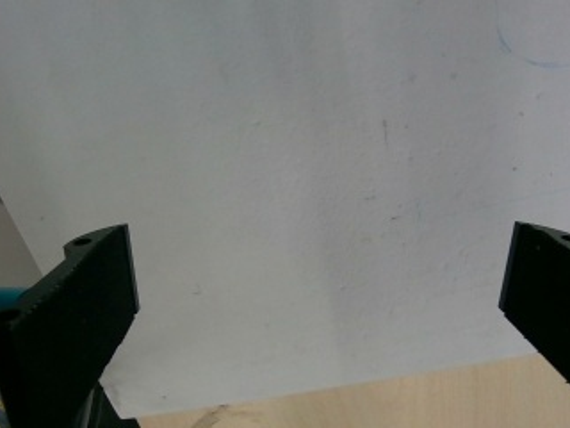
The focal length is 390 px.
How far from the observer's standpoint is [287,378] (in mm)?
285

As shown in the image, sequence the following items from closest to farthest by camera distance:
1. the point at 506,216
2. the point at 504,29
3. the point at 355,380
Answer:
the point at 504,29, the point at 506,216, the point at 355,380

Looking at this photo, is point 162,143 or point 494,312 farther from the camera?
point 494,312

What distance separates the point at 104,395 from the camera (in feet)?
0.975

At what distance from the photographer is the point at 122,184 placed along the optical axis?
0.232 metres

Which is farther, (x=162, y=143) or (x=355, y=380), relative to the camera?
(x=355, y=380)

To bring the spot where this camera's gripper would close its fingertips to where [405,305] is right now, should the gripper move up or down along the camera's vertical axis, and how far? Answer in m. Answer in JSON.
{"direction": "down", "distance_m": 0.055}

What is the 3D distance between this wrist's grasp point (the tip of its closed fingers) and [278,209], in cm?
12.6

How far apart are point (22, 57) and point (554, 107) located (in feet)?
0.966

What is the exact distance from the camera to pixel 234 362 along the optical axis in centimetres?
28.0

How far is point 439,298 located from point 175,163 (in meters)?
0.191

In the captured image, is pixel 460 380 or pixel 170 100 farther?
pixel 460 380

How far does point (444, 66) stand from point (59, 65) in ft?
0.685

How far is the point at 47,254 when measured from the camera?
0.819 feet

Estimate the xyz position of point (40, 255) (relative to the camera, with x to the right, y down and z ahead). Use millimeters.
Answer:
(-161, 28, 250)

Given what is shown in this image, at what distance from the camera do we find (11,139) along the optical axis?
0.223 metres

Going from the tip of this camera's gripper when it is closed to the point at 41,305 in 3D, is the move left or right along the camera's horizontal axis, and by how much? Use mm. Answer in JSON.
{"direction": "left", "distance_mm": 45}

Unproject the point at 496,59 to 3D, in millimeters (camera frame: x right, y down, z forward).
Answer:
(112, -82, 207)

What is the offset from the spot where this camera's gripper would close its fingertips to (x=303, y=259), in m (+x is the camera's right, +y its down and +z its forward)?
(0.006, 0.023, 0.137)

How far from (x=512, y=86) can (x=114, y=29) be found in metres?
0.216

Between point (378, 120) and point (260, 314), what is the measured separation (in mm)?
147

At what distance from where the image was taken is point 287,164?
227 millimetres

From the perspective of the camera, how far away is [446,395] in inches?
12.07

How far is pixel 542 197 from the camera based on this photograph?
0.234m

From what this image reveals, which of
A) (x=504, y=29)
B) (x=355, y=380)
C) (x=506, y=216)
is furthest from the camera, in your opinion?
(x=355, y=380)

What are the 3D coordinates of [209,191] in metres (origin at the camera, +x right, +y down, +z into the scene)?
(-0.046, -0.013, 0.233)
